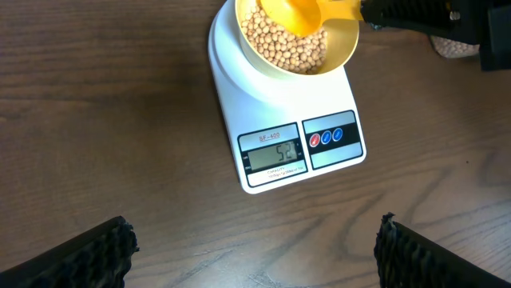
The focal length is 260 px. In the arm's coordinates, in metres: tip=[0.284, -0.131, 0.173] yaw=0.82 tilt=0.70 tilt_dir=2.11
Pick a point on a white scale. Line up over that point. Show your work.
White scale: at (236, 112)
Spot straight below the gripper: (215, 213)
Gap right in the image ≈ 0.014 m
Gap up in the image ≈ 0.101 m
Image right, in the arm's axes = (cos(yaw), sin(yaw)) = (cos(0.82), sin(0.82)) = (0.682, 0.731)
Image up, in the arm's axes = (-sin(yaw), cos(yaw)) = (-0.731, 0.682)
Move = gap right × image right + gap up × image up = 0.014 × (0.682, 0.731) + 0.101 × (-0.731, 0.682) = (-0.064, 0.079) m
Goal = tip + move = (0.284, -0.131) + (-0.064, 0.079) = (0.220, -0.052) m
Distance to move = √((-0.064)² + 0.079²) = 0.102 m
Lined up before moving (within 0.02 m)? 0.102 ≥ 0.02, so no
